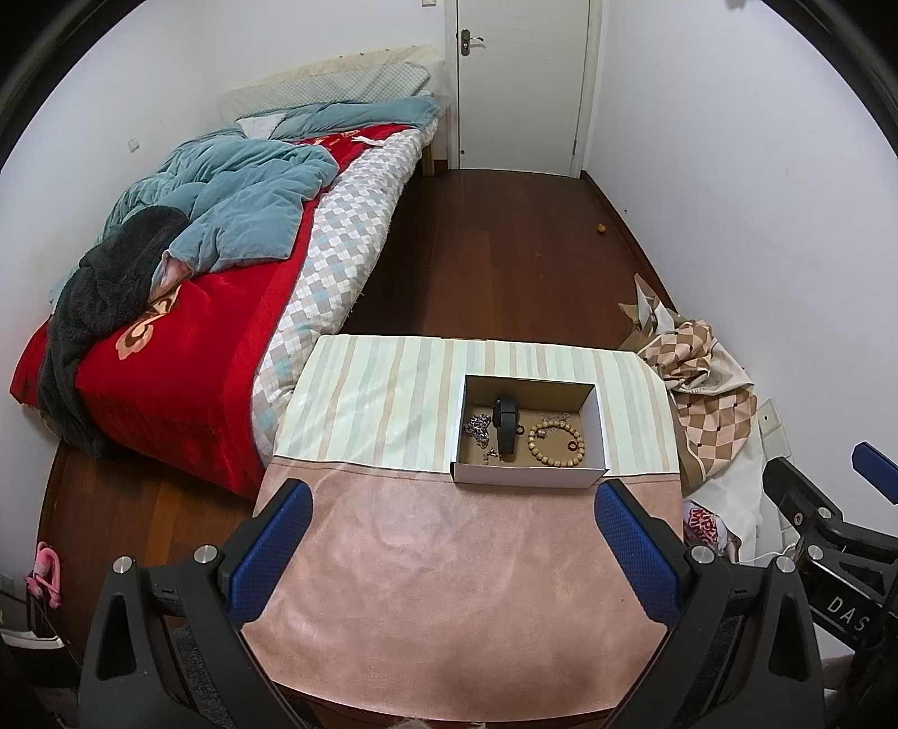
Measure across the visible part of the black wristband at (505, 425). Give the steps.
Physical size ≈ 7.9 cm
Opposite edges: (505, 395), (505, 457)
Size in pixels = 457 − 395 = 62 px
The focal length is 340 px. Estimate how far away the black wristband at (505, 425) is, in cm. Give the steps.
Depth = focal length × physical size ÷ size in pixels = 340 × 7.9 ÷ 62 = 43.3 cm
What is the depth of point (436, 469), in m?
0.43
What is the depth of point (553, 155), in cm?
189.8
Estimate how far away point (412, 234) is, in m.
1.51
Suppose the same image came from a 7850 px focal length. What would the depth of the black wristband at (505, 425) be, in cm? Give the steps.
Depth = focal length × physical size ÷ size in pixels = 7850 × 7.9 ÷ 62 = 1000.2 cm
